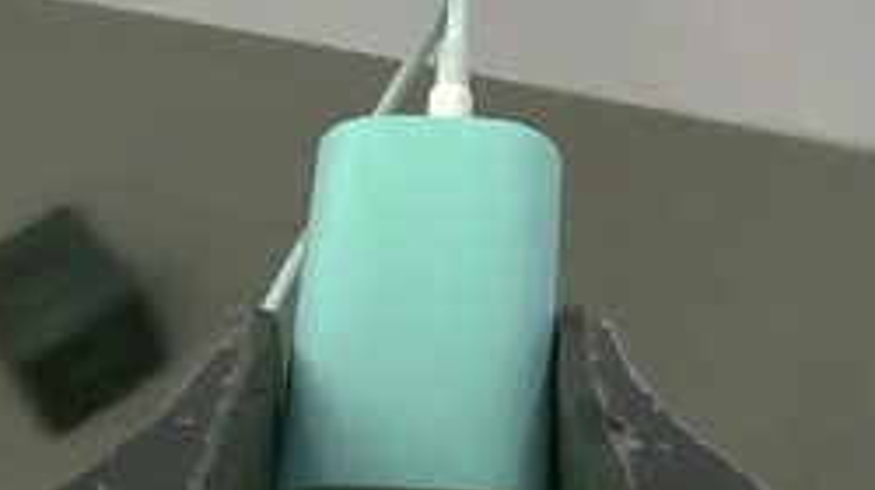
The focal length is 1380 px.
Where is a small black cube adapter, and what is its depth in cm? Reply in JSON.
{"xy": [54, 295], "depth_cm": 53.7}
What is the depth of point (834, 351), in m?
0.578
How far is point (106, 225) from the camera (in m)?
0.630
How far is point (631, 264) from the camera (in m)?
0.609
